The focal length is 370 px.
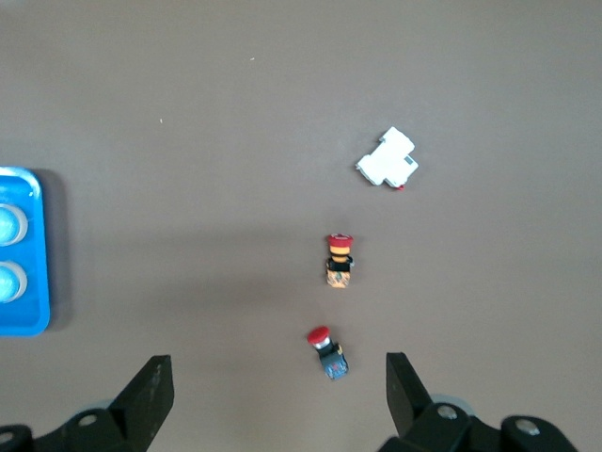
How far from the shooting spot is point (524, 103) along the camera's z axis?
1.764 ft

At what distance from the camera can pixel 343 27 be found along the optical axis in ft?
1.744

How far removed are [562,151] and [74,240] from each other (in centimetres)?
77.2

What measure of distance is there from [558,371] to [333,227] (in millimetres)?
438

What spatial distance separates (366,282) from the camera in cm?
57.7

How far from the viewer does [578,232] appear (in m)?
0.559

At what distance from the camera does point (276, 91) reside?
1.789ft

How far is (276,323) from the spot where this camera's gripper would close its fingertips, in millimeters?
437

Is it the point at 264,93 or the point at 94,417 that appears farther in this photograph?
the point at 264,93

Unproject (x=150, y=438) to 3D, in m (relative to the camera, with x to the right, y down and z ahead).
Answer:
(-0.053, 0.073, 0.125)

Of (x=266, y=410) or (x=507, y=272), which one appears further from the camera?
(x=266, y=410)

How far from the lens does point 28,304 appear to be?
1.943 feet

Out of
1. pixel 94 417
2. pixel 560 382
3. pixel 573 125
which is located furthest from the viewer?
pixel 560 382

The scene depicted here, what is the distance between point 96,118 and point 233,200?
24.6 centimetres

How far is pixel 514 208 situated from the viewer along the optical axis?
557 millimetres

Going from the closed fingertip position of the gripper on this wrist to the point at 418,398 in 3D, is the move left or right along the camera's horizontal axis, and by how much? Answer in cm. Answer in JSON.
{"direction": "right", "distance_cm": 4.7}

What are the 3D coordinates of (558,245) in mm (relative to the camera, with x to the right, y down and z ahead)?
(397, 28, 562)

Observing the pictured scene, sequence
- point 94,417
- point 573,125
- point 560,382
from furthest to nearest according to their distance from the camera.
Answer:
point 560,382 > point 573,125 > point 94,417

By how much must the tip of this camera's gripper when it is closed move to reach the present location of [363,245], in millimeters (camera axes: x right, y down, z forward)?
(105, -32, 406)

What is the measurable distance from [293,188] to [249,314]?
213 mm

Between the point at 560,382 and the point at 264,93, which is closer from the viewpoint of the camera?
the point at 264,93

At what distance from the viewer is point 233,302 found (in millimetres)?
586

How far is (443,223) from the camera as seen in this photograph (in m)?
0.563

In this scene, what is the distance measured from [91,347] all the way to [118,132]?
0.356m

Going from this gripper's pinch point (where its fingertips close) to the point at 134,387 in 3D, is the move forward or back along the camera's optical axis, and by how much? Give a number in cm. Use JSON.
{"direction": "back", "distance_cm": 4.2}

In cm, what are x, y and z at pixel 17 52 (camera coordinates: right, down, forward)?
(-43.2, -26.5, 54.7)

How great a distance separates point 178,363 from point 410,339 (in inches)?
15.12
